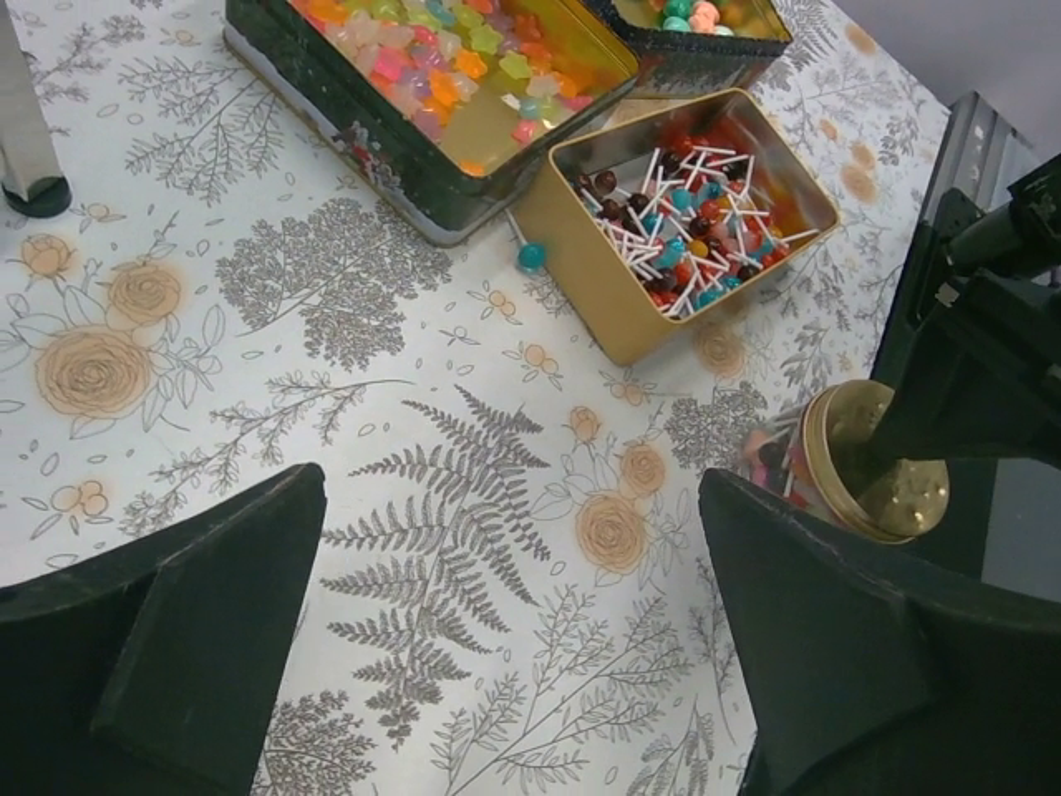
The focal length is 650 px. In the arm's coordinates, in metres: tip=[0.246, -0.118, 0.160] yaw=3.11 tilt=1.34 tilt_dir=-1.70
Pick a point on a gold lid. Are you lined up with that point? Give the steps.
Gold lid: at (892, 501)
Where the gripper would land if lowered vertically: (380, 583)
Error right in the picture ≈ 0.231 m
Error up in the picture ≈ 0.045 m
Picture right, in the arm's axes = (cos(yaw), sin(yaw)) = (cos(3.11), sin(3.11)) = (-1.000, 0.032)
Picture up, in the arm's axes = (-sin(yaw), cos(yaw)) = (-0.032, -1.000)
Move = error right × picture right + error up × picture up = 0.231 × (-1.000, 0.032) + 0.045 × (-0.032, -1.000) = (-0.232, -0.038) m
Goal = tip + move = (0.246, -0.118) + (-0.232, -0.038) = (0.014, -0.156) m
Distance to move = √((-0.232)² + (-0.038)²) = 0.235 m
Lined up (within 0.02 m)? 0.235 ≥ 0.02, so no
